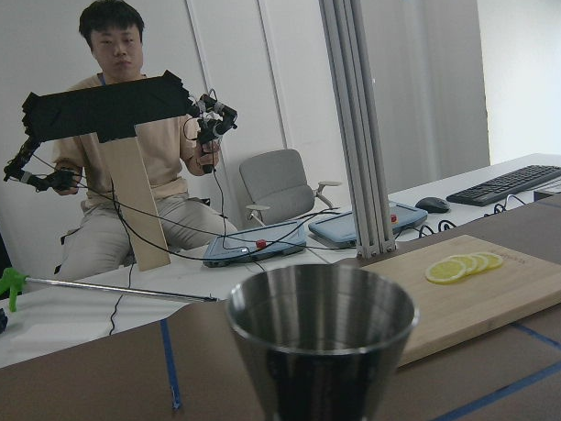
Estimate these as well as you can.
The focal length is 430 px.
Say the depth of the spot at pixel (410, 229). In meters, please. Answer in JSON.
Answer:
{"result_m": 1.185}
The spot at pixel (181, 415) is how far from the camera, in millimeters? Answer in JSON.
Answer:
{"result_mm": 464}
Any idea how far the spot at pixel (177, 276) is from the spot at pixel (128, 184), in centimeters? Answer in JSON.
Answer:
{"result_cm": 30.1}
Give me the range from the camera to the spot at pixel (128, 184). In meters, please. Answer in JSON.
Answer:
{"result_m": 1.227}
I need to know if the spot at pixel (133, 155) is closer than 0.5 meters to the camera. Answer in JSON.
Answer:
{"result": false}
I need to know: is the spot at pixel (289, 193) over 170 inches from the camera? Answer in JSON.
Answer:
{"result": false}
